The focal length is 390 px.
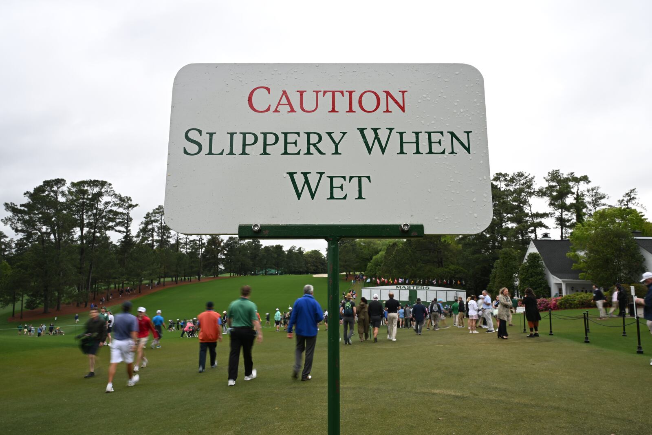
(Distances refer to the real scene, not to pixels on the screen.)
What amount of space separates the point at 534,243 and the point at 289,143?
166 feet

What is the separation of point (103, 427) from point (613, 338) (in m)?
13.7

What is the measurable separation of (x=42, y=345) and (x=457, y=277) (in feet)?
162

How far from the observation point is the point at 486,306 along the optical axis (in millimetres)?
15547

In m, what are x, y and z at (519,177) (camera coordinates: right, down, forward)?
(30.03, -6.19, 60.81)

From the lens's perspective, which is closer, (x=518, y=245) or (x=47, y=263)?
(x=47, y=263)

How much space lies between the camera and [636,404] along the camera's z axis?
5.60 m

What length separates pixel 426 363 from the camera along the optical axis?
8594mm

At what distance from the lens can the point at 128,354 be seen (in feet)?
24.4

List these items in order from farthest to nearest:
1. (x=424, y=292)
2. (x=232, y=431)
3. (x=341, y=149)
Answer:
(x=424, y=292) > (x=232, y=431) > (x=341, y=149)

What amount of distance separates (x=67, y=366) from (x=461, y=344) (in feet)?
36.3

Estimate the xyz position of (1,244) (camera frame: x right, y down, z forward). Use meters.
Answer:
(-63.93, 5.29, 77.19)

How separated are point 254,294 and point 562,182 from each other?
50100 millimetres

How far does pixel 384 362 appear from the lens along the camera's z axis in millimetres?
8914

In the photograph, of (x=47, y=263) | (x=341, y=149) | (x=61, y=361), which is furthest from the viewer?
(x=47, y=263)

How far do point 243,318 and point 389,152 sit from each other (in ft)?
18.0

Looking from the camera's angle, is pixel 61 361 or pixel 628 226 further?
pixel 628 226

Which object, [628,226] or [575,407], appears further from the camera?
[628,226]

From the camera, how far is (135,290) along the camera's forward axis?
6869 centimetres

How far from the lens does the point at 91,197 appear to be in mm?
57438

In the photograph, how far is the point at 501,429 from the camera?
468 cm

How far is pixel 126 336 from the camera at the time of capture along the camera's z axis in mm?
7441

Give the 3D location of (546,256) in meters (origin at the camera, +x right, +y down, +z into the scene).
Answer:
(24.51, 4.35, 43.66)
